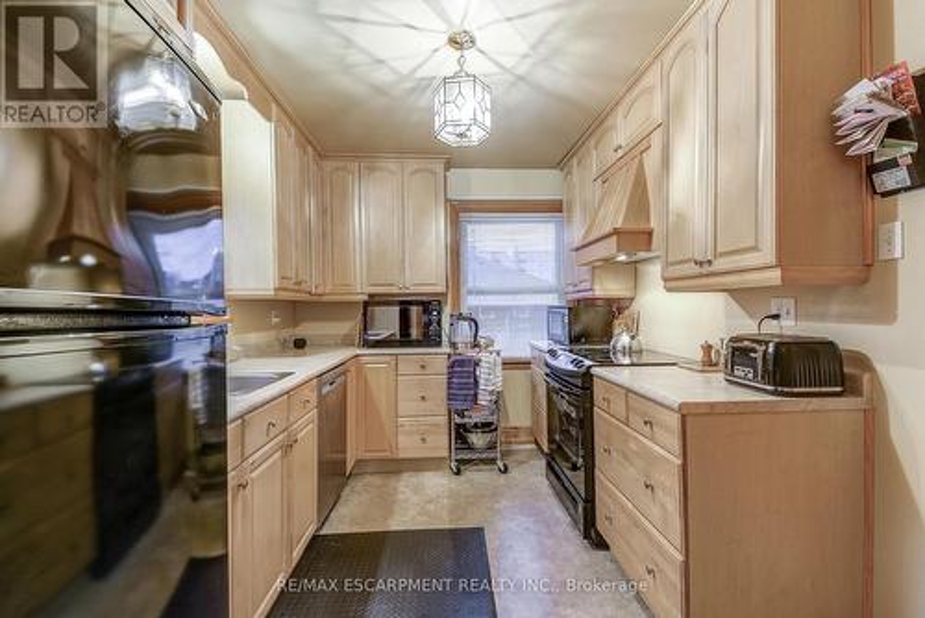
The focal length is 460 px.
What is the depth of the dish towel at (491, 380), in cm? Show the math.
Edge pixels: (489, 351), (489, 404)
Real size ~ 38.6 cm
Size in the image = 404 - 351 = 53 px
Depth = focal length * real size / size in the image = 460 * 38.6 / 53 = 335.0 cm
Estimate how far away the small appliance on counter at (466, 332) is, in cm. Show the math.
Edge pixels: (463, 312), (463, 351)
Real size ~ 33.9 cm
Size in the image = 351 - 312 = 39 px
Depth = focal length * real size / size in the image = 460 * 33.9 / 39 = 399.8 cm
